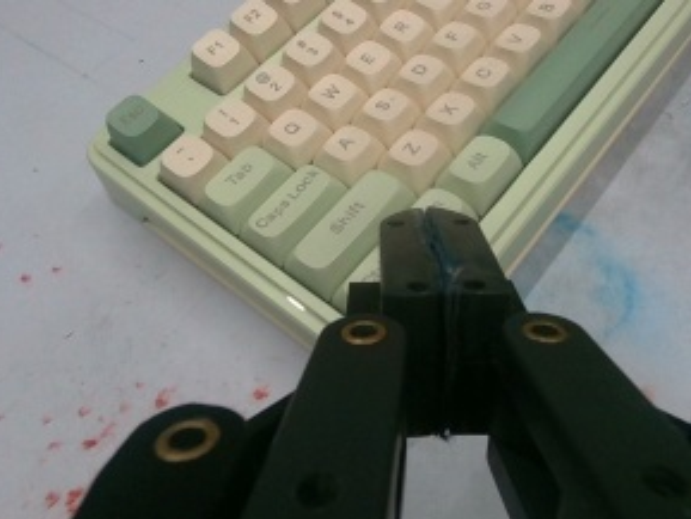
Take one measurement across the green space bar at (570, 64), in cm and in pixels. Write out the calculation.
Actual size ≈ 1.7 cm
Edge pixels: (553, 50), (591, 82)
Size in pixels = √((591 - 553)² + (82 - 50)²) = 50 px
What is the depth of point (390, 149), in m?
0.16
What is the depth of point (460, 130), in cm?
15.8
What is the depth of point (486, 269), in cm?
9.3
